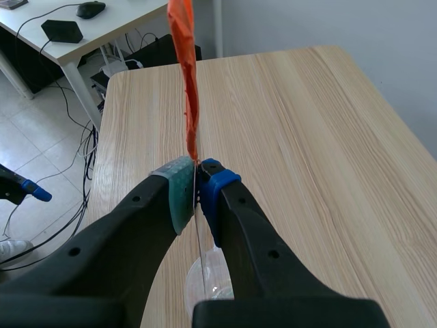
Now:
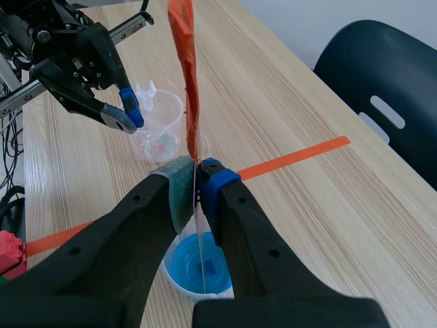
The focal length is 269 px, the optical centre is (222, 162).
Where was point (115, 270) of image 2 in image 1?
on the gripper
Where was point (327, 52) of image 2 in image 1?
out of view
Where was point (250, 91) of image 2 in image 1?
[363, 220]
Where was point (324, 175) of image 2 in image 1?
out of view
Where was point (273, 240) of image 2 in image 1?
on the gripper
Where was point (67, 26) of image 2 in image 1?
out of view
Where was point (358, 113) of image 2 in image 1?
out of view
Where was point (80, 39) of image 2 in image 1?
out of view
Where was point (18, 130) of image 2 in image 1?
hidden
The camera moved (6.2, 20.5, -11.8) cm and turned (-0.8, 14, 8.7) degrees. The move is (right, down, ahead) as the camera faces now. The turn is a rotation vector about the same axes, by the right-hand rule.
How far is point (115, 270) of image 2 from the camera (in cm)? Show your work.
Same point in image 1: it moves with the camera, so can't triangulate
Depth by eye ≈ 7.0 cm
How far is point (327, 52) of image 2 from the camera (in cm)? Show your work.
Same point in image 1: out of view, so can't triangulate
Depth by eye ≈ 70.0 cm
